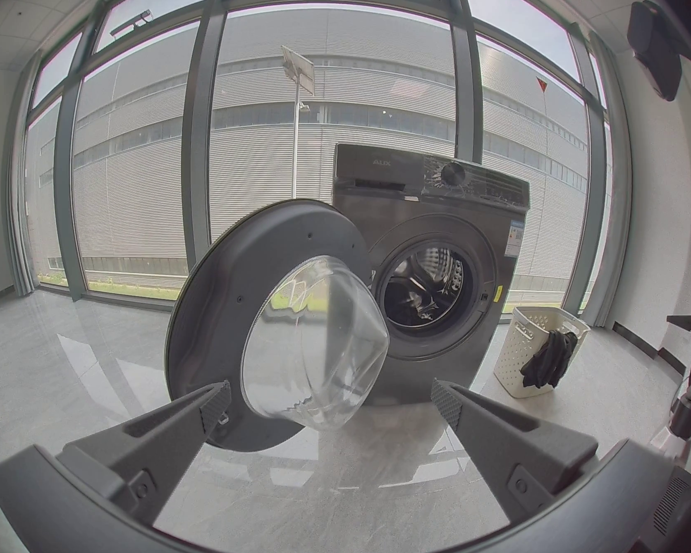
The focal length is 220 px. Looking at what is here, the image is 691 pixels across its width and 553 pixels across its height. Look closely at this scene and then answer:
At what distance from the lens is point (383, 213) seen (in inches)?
20.04

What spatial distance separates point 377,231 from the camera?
1.719 feet

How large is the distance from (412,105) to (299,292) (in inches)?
48.41

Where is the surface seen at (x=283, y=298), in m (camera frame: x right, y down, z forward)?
(-0.081, 0.028, 0.274)

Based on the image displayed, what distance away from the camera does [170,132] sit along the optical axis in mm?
837

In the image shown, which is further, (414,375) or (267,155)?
(267,155)

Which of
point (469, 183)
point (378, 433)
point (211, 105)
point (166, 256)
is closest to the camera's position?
point (469, 183)

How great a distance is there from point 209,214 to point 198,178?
0.219 m

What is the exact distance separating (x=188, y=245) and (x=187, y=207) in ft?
0.662

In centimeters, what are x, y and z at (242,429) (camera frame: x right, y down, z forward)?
(-14.2, 21.8, 24.6)

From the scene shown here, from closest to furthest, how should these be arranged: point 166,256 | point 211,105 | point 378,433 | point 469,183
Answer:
point 469,183
point 378,433
point 211,105
point 166,256

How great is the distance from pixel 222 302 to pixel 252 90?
1.292 metres

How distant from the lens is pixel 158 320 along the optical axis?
3.563 ft

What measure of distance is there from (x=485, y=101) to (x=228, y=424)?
5.716 ft

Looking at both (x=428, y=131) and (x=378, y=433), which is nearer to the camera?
(x=378, y=433)

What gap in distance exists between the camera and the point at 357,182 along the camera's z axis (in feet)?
1.572

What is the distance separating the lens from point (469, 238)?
0.556 meters

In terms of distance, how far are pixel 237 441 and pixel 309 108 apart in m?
1.313

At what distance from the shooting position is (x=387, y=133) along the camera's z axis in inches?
39.52

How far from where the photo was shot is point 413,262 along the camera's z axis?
65.8 centimetres

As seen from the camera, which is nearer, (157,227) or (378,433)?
(378,433)

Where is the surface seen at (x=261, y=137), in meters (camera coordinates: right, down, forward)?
(-0.431, -0.745, 0.968)

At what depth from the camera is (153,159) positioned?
2.883 ft
